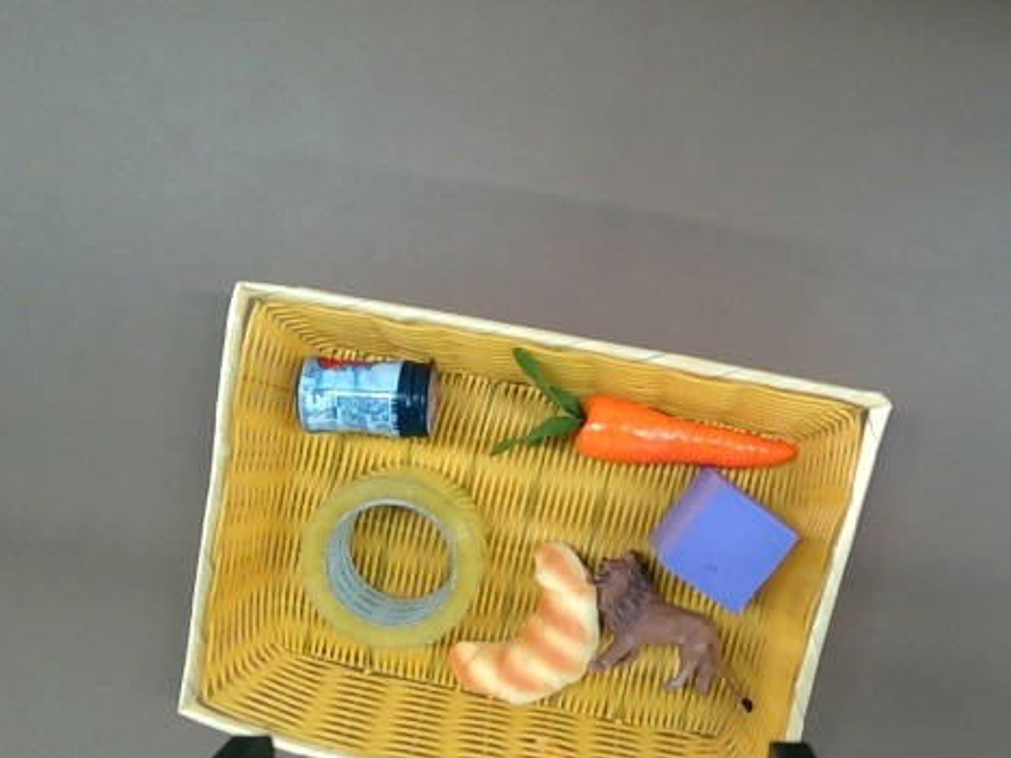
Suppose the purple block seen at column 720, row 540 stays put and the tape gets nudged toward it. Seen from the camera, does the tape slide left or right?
Right

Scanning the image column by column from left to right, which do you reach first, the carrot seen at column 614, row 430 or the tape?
The tape

